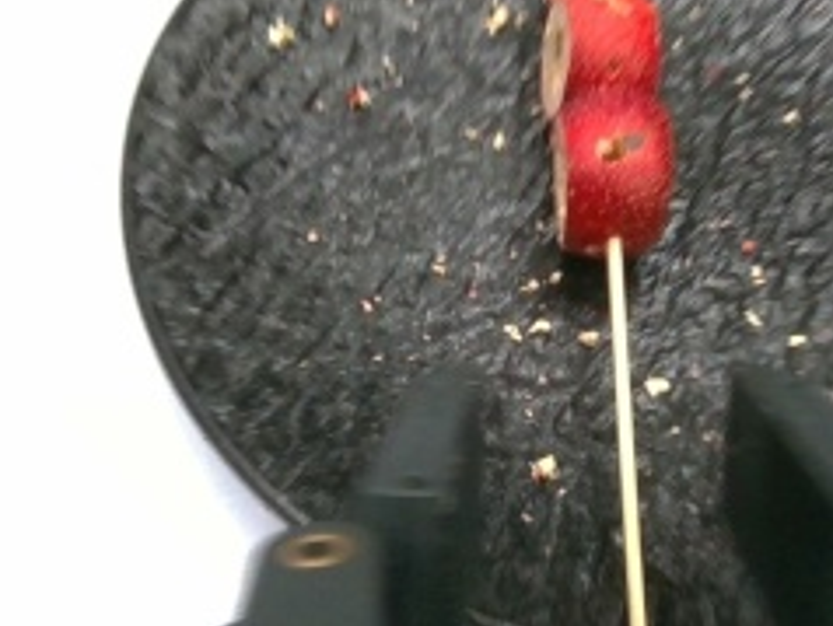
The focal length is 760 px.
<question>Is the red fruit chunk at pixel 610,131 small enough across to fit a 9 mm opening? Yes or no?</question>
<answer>no</answer>
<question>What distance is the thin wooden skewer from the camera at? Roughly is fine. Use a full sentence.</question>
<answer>Measured from the camera, the thin wooden skewer is 143 mm away.</answer>
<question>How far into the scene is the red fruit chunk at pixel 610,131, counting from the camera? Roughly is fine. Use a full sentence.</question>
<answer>The camera is separated from the red fruit chunk at pixel 610,131 by 134 mm.</answer>
